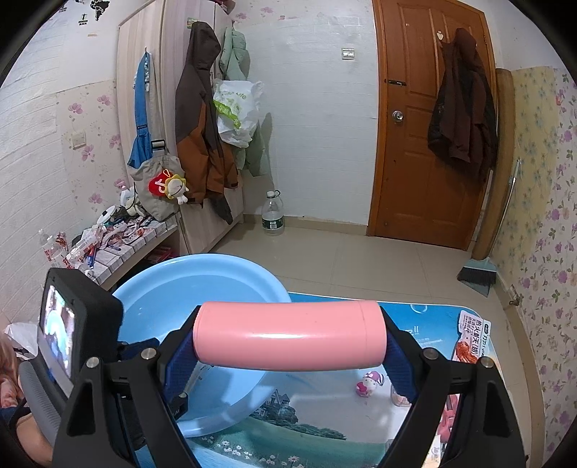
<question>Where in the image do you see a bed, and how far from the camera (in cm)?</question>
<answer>I can't find the bed in this picture.</answer>
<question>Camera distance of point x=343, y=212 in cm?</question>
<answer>It's about 153.8 centimetres away.</answer>
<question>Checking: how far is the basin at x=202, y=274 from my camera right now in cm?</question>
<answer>The depth is 29.8 centimetres.</answer>
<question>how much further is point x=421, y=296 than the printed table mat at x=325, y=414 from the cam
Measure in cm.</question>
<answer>83.5 centimetres farther.</answer>
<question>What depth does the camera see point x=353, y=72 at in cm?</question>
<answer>Around 99.2 centimetres.</answer>
